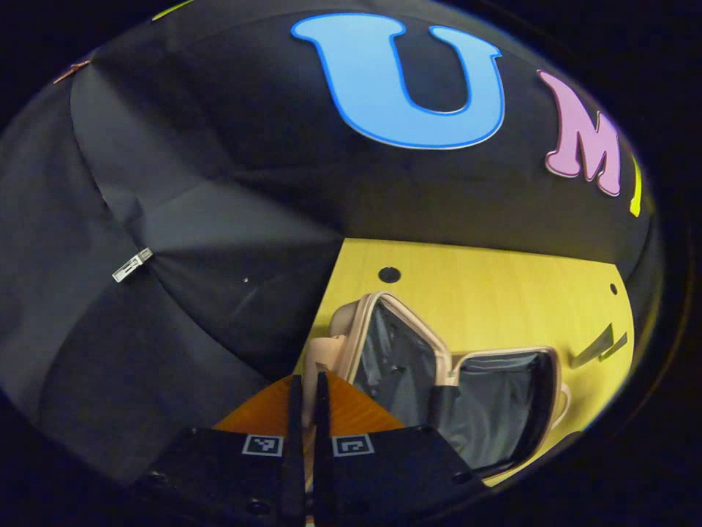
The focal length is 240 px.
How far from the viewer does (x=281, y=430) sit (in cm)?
6.4

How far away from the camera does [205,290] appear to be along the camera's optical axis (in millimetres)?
403

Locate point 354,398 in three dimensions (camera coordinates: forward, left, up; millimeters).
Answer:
(96, -4, -73)

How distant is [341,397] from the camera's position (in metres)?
0.096

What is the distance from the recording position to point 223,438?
0.051 m

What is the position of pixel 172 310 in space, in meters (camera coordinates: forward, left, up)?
(0.338, 0.326, -0.100)

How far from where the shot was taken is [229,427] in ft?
0.200

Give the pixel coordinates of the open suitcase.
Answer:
(472,395)

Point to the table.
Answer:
(501, 292)

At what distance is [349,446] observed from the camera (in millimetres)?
60

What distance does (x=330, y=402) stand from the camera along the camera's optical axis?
91mm

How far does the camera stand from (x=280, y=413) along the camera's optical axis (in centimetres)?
7.7
